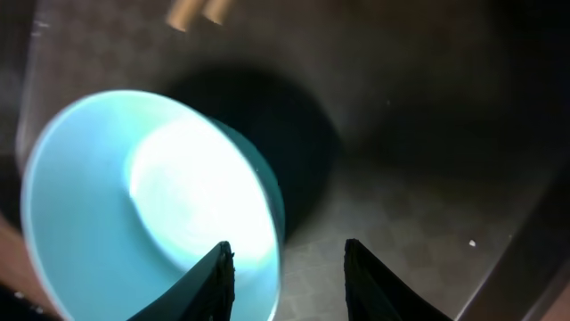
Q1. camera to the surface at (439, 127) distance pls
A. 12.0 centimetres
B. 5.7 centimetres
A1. A

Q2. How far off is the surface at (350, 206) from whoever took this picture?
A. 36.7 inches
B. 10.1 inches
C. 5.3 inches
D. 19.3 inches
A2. C

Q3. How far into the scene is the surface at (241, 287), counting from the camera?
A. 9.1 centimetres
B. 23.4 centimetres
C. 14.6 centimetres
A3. C

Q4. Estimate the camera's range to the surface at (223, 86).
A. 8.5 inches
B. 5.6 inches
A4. B

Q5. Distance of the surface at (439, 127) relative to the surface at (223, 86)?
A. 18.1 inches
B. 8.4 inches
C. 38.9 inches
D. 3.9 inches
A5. D

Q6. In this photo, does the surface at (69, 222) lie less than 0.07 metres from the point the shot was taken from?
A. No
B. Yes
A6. A

